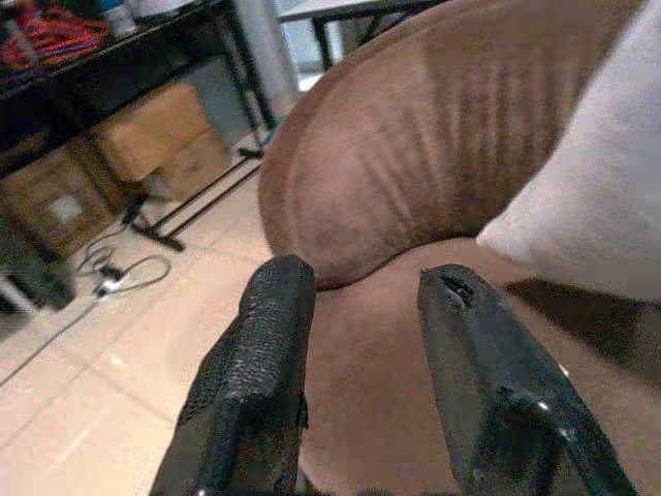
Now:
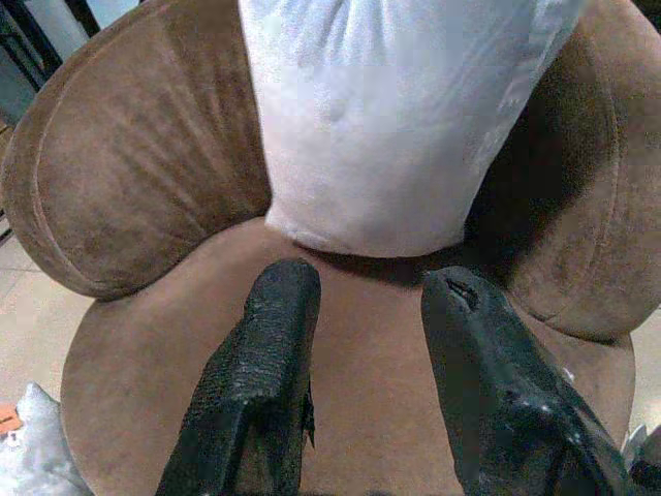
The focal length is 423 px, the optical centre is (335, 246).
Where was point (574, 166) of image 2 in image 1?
out of view
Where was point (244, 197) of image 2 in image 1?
[457, 216]
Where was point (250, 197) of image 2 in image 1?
[463, 217]
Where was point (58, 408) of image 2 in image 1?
hidden
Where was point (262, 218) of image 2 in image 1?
[471, 238]
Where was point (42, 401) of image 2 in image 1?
hidden
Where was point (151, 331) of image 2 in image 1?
[362, 326]
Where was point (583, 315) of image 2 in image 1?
out of view
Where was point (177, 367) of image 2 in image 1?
[392, 366]
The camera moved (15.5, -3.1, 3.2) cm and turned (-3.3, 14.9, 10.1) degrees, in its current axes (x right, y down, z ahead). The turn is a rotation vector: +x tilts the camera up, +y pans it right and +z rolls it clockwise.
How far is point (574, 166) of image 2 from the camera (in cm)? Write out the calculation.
Same point in image 1: out of view, so can't triangulate
Estimated depth ~ 40.8 cm
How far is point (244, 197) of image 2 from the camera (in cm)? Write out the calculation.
Same point in image 1: (457, 216)
Lens distortion: small
Without the rotation = (457, 216) rotated by (3.3, -14.9, -10.1) degrees = (336, 182)
Shift in x = 336 - 244 = 92 px
Pixels from centre = 336 - 335 = 1 px
Depth = (focal length * move right - pixels from centre * move ahead) / shift = (423 * 15.5 - 1 * 3.2) / 92 = (6556.5 - 3.2) / 92 = 6553.3 / 92 = 71.2 cm
